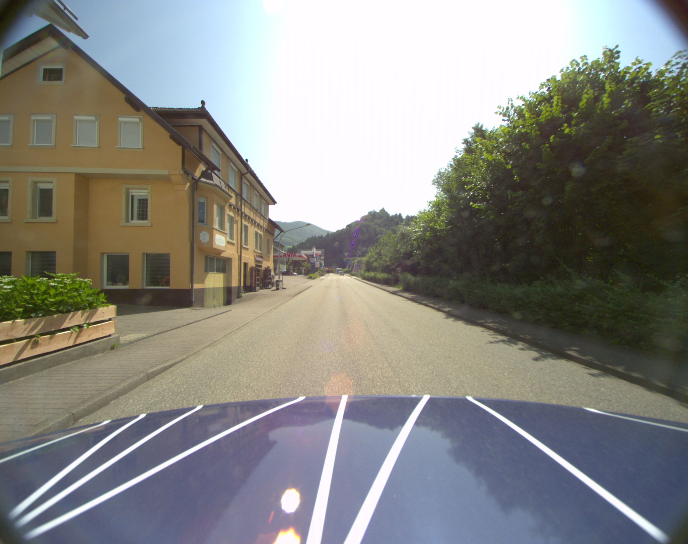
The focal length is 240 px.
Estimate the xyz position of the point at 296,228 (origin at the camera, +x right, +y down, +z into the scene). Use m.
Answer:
(-5.90, -5.55, 29.35)

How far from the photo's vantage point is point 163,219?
10.6 metres

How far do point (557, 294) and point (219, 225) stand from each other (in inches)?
562

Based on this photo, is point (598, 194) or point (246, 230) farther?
point (246, 230)

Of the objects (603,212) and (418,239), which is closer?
(603,212)

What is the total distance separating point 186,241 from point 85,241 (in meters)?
4.13

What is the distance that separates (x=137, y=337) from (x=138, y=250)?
20.5 feet

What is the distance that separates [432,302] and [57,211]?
1714cm

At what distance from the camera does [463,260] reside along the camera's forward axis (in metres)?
15.2

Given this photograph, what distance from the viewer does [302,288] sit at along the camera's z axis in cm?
2289

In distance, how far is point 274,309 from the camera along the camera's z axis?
37.4 ft

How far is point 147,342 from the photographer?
5811 mm

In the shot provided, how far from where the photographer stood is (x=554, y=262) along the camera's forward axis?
9.08 metres

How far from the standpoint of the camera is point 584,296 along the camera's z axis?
239 inches

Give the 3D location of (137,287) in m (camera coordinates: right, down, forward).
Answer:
(-9.04, 0.54, 10.49)

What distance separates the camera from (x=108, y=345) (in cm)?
466

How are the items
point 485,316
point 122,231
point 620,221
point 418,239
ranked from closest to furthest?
1. point 620,221
2. point 485,316
3. point 122,231
4. point 418,239

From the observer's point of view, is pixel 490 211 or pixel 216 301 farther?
pixel 216 301

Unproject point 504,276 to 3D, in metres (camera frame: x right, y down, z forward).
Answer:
(8.64, 0.08, 13.12)

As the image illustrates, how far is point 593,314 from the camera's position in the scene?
5.39 meters

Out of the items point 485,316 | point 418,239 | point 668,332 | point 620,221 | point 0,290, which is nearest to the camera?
point 0,290

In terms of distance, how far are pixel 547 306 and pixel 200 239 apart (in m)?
13.4

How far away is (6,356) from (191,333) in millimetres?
3498
